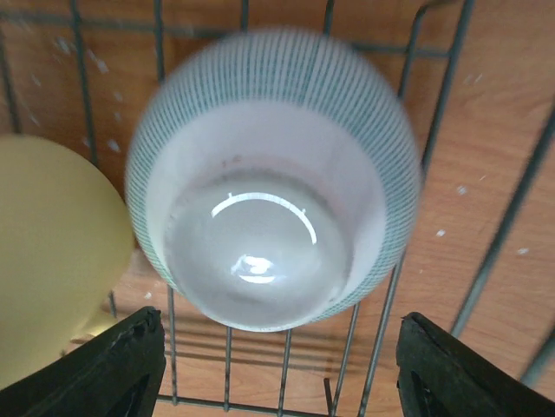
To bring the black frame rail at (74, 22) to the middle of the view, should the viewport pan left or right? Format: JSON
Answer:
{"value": "left"}
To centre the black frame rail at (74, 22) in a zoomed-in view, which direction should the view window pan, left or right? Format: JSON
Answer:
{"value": "left"}
